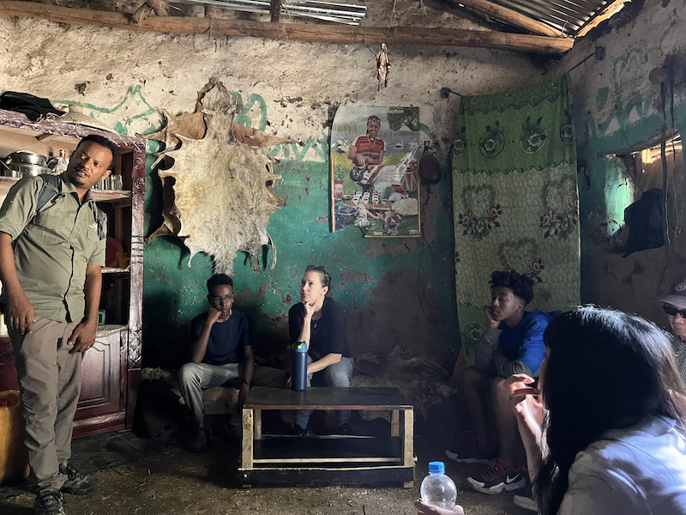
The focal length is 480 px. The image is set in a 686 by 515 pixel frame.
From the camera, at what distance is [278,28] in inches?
158

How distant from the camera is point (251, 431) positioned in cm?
269

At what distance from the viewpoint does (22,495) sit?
2582mm

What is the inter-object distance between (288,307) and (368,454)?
1.76 meters

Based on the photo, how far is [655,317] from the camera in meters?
3.14

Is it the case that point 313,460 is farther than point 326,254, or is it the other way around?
point 326,254

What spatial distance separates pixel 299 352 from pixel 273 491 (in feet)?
2.59

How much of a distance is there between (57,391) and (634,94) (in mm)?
4058

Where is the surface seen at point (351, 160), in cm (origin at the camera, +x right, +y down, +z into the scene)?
(7, -88, 437)

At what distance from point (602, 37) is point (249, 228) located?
3202 millimetres

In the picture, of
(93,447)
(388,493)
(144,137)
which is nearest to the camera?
(388,493)

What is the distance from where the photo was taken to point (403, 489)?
8.96 feet

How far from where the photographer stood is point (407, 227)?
14.4 feet

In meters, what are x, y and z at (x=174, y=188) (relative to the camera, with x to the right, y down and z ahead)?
(-1.42, -0.58, 4.03)

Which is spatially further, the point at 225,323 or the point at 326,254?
the point at 326,254

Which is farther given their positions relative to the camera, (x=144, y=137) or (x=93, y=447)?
(x=144, y=137)

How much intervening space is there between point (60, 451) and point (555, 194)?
375cm

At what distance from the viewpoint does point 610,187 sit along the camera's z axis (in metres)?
3.64

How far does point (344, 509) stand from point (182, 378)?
147 cm

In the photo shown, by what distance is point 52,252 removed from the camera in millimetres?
2557

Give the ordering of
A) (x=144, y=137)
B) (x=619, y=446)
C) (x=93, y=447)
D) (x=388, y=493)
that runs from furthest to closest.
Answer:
(x=144, y=137) → (x=93, y=447) → (x=388, y=493) → (x=619, y=446)

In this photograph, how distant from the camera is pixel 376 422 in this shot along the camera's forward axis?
11.7 feet

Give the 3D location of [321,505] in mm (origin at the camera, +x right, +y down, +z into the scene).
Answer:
(-117, 1321, 2559)
